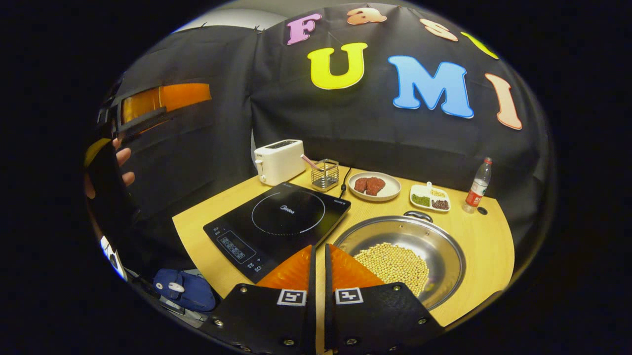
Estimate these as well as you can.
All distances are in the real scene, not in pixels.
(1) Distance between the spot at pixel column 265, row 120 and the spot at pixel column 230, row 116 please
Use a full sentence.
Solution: The 3D distance between the spot at pixel column 265, row 120 and the spot at pixel column 230, row 116 comes to 24.8 cm.
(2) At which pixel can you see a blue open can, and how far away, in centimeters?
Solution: I don't see the blue open can anywhere in the frame.
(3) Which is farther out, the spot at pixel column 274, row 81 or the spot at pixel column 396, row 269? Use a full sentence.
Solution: Comparing how far the spot at pixel column 274, row 81 and the spot at pixel column 396, row 269 are from the camera, the farther is the spot at pixel column 274, row 81.
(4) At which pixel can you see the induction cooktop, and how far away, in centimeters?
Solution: column 279, row 222, 36.0 cm
